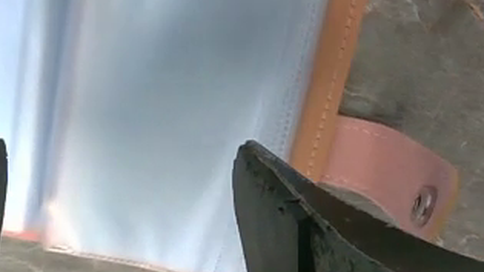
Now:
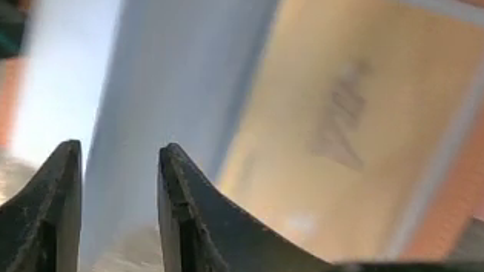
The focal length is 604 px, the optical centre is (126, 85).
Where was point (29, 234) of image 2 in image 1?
on the gripper
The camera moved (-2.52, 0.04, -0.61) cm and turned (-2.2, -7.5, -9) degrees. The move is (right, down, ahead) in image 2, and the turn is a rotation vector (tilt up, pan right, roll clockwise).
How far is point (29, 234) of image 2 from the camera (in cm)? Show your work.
Same point in image 1: it moves with the camera, so can't triangulate
Estimated depth ≈ 9.0 cm
